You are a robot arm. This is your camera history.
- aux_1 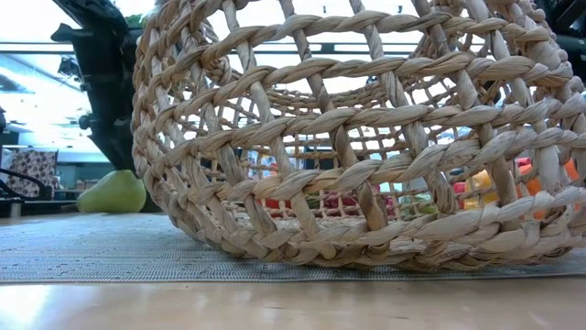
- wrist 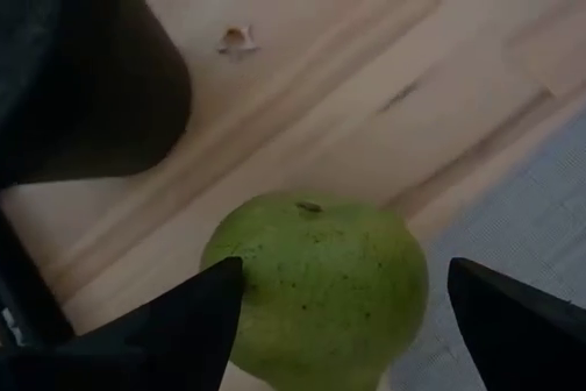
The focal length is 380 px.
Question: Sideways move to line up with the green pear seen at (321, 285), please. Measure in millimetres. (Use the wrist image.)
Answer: left 9

